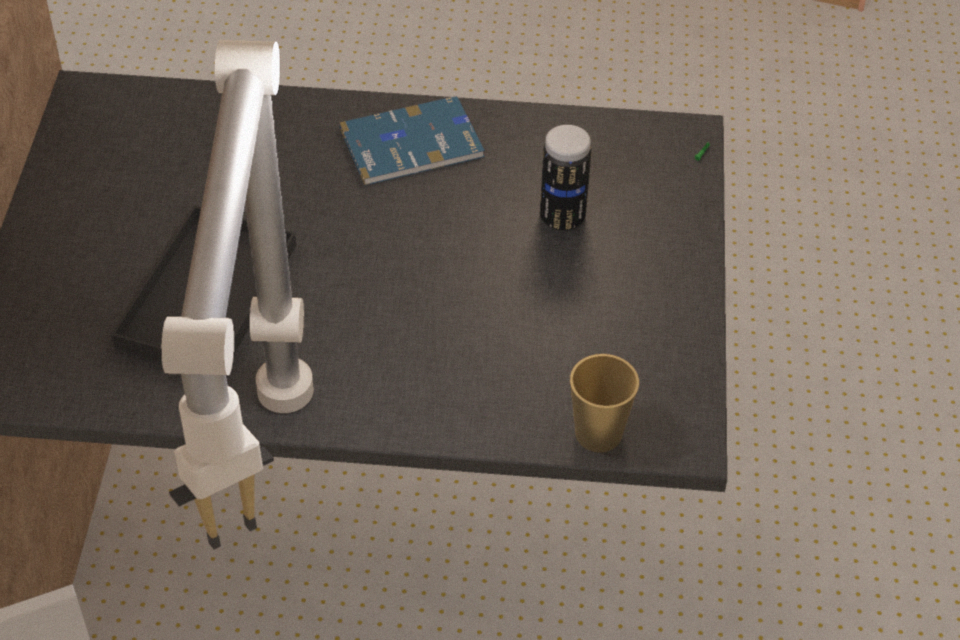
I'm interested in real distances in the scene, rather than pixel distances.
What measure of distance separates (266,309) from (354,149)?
498 mm

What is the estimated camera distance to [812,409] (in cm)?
317.0

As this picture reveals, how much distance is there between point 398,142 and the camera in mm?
2500

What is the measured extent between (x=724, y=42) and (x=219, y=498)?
5.275 ft

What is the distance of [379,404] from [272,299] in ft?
0.79

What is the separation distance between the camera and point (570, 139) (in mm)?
2312

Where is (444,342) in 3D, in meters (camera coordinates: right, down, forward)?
(-0.047, 0.030, 2.271)

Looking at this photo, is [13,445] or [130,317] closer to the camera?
[130,317]

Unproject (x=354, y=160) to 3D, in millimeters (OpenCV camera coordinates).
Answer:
(-183, -233, 2491)

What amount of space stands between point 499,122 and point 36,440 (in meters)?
0.86

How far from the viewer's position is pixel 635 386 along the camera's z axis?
6.875ft

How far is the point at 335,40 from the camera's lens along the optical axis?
12.569ft

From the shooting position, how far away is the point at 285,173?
2.47 meters

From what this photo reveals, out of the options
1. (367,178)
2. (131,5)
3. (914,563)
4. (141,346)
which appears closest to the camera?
(141,346)

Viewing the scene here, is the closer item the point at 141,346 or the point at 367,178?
the point at 141,346

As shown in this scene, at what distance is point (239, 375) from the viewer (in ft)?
7.31

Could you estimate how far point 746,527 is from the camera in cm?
299.7
